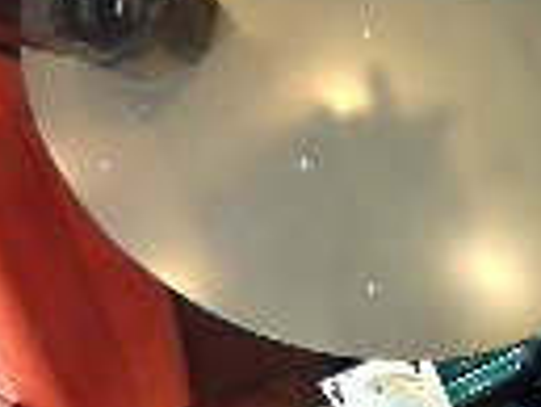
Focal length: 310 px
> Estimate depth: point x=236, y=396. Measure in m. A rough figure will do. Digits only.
1.12
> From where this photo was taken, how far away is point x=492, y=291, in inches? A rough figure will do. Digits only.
10
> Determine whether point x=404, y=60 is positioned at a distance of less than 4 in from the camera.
No.
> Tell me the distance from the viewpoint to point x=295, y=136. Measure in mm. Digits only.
265
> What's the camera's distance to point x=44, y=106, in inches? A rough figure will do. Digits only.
12
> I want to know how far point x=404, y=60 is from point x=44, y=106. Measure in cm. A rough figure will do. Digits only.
37
